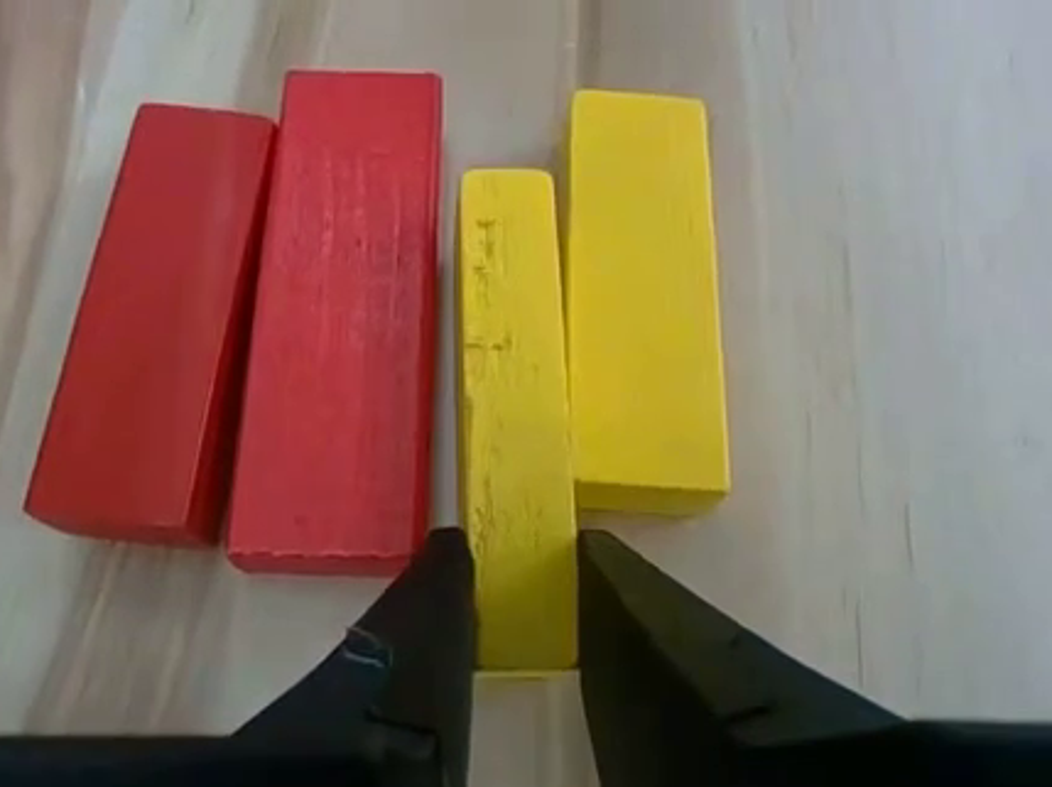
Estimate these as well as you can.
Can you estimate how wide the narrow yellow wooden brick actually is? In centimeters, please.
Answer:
roughly 1.5 cm
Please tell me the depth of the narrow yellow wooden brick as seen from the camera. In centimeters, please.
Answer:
roughly 11.1 cm
